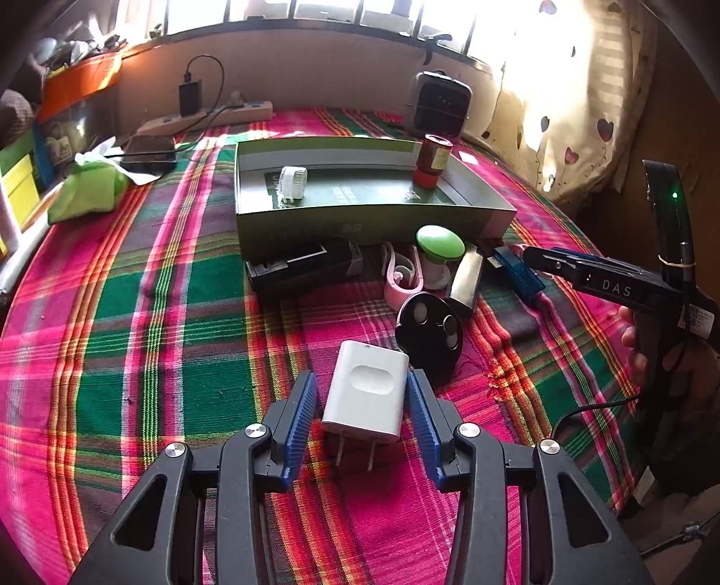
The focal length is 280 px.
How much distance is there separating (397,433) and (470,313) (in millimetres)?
97

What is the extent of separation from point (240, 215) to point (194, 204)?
10.7 cm

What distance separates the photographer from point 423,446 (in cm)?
8.4

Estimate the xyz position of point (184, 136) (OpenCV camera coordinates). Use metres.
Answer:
(-0.282, -0.274, 0.321)

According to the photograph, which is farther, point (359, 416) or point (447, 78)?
point (447, 78)

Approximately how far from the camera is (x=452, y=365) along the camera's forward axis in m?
0.142

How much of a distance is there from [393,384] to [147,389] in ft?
0.405

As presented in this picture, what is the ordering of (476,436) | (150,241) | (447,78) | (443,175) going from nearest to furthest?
(476,436) < (150,241) < (443,175) < (447,78)

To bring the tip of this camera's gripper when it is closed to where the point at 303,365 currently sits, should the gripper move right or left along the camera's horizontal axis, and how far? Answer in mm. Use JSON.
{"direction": "left", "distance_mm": 27}

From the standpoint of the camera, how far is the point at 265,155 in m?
0.243

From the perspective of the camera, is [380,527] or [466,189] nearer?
[380,527]

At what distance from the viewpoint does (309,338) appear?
0.144 meters

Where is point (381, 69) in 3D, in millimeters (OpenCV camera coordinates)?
(50, -532, 453)

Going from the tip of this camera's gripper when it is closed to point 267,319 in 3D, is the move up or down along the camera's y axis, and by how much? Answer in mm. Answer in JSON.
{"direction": "up", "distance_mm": 27}

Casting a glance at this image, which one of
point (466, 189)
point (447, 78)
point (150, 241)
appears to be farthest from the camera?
point (447, 78)

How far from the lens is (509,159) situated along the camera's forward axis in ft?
1.847

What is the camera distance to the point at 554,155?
0.488 metres

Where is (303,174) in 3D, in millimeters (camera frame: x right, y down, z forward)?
(-45, -106, 203)

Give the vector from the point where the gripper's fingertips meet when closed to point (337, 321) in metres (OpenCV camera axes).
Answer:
(-0.012, -0.026, 0.024)

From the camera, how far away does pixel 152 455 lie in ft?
0.288

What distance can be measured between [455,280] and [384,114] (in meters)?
0.549

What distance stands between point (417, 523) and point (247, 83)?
2.286 ft

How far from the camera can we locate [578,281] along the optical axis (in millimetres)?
134

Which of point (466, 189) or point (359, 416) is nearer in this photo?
point (359, 416)

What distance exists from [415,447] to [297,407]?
0.063 m

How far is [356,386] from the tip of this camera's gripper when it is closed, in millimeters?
19

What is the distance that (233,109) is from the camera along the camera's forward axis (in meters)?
0.357
